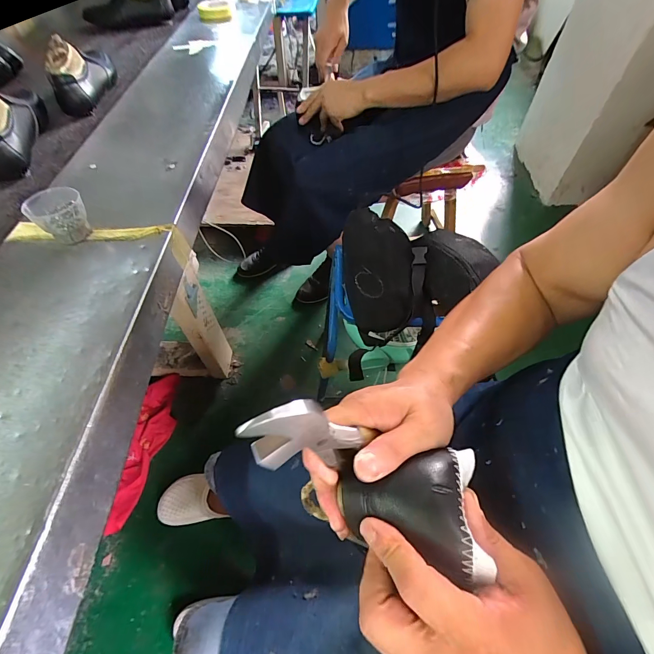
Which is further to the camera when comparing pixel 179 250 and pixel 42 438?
pixel 179 250

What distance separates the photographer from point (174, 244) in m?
0.463

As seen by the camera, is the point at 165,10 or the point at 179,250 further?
the point at 165,10

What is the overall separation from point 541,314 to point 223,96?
720 mm

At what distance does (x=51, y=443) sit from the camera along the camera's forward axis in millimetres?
311

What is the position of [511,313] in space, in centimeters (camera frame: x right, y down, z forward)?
(17.7, -1.3, 33.2)

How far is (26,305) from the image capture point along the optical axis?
393 millimetres

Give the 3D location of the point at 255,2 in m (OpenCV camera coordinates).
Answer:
(-0.219, -0.992, 1.052)

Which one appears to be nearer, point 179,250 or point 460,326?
point 460,326

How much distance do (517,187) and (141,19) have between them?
1.641m

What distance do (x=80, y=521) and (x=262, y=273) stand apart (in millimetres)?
1123

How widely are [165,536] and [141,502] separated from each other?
10.8 centimetres

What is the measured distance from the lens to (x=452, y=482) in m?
0.216

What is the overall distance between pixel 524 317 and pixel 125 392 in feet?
1.327

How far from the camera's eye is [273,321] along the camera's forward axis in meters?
1.228

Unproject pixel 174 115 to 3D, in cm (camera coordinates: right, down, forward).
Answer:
(-28.8, -40.2, 65.1)

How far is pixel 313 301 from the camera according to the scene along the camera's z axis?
1.254m

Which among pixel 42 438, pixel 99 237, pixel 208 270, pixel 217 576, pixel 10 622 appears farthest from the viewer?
pixel 208 270

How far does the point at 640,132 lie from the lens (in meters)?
1.289

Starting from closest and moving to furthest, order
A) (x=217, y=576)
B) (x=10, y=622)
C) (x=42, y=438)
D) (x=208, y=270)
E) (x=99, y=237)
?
1. (x=10, y=622)
2. (x=42, y=438)
3. (x=99, y=237)
4. (x=217, y=576)
5. (x=208, y=270)

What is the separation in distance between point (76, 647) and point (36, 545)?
0.806 meters

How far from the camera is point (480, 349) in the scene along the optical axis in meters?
0.312

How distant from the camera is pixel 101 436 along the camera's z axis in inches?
12.62
